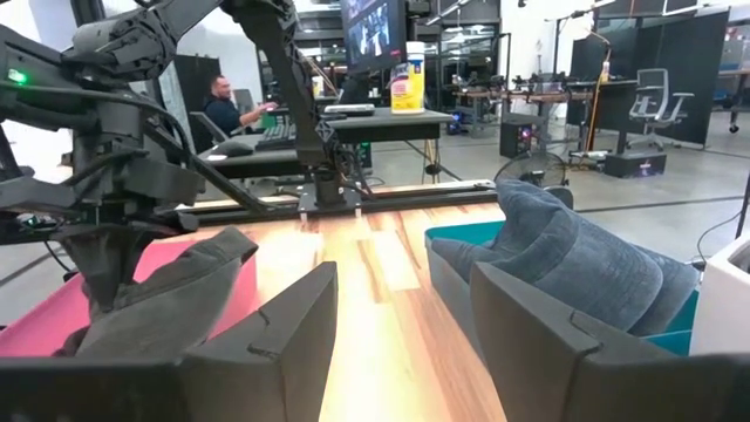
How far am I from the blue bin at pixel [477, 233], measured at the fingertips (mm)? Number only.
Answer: 400
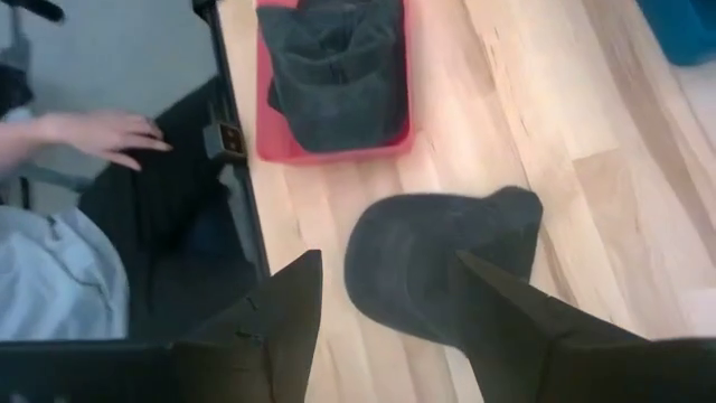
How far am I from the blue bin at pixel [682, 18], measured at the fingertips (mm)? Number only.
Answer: 395
